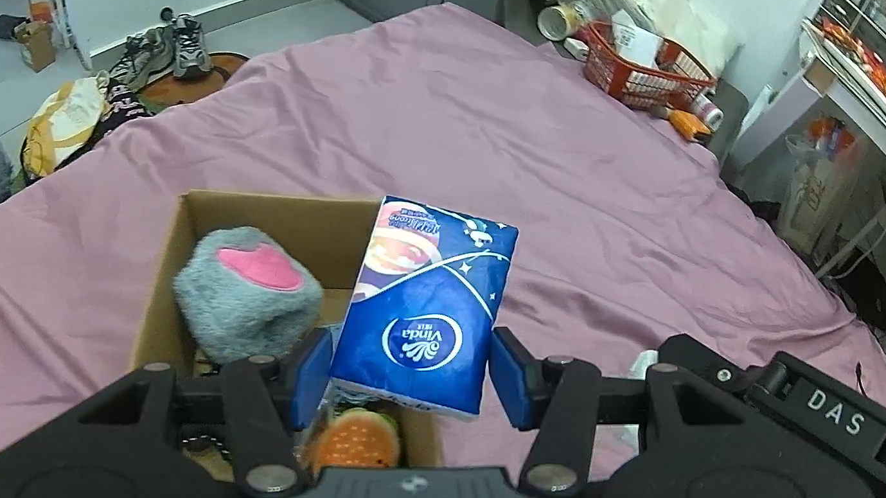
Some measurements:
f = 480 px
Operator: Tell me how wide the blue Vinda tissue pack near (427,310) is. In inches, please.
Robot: roughly 1.7 inches
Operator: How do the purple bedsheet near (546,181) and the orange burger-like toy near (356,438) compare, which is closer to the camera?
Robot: the orange burger-like toy
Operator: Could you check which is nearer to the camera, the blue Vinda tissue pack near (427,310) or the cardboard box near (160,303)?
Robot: the blue Vinda tissue pack
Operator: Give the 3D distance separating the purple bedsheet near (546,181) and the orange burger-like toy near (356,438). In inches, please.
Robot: roughly 12.5 inches
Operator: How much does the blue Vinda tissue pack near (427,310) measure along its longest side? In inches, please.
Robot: roughly 2.5 inches
